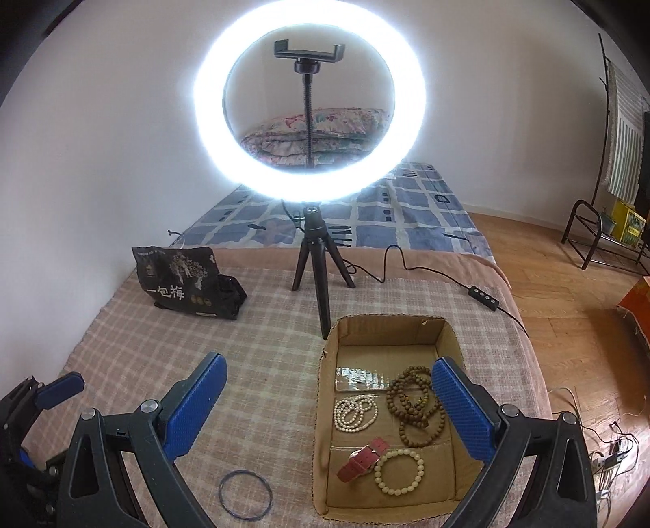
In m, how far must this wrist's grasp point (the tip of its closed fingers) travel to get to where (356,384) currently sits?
0.224

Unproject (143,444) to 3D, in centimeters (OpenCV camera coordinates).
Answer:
(-5.2, 4.6, 4.5)

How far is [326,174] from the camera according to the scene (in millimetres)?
286

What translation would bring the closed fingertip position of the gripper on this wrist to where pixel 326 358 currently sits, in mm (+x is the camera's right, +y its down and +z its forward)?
(-2, 60, 181)

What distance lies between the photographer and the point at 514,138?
3.545ft

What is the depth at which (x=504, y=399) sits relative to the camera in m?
0.272

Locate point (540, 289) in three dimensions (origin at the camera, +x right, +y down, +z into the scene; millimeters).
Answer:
(1049, 34, 891)

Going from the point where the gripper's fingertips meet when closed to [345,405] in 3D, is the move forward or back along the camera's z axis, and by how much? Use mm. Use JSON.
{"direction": "forward", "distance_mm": 171}

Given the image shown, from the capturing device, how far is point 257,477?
0.756ft

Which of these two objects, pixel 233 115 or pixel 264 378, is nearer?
pixel 264 378

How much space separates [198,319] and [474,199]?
5.771 feet

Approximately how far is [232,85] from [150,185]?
0.715 metres

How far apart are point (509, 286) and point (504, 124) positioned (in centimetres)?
134.9

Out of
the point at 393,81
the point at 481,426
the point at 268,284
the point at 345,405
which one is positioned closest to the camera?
the point at 481,426

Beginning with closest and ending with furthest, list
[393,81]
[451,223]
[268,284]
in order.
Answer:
[393,81], [268,284], [451,223]

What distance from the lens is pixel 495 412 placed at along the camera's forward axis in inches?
2.46

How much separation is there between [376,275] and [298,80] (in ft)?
4.500

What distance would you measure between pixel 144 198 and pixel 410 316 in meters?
0.796

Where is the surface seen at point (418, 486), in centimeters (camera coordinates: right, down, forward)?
(10.7, 23.9, 20.4)

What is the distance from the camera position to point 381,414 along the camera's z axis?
11.38 inches

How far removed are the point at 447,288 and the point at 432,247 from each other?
17.8 centimetres

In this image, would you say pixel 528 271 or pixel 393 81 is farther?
pixel 528 271

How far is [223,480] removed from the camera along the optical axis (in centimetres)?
22.2

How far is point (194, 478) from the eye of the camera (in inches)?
8.62

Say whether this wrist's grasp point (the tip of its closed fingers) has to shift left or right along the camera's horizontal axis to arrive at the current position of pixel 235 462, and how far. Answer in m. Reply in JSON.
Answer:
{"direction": "left", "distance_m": 0.119}

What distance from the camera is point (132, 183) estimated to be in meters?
0.531
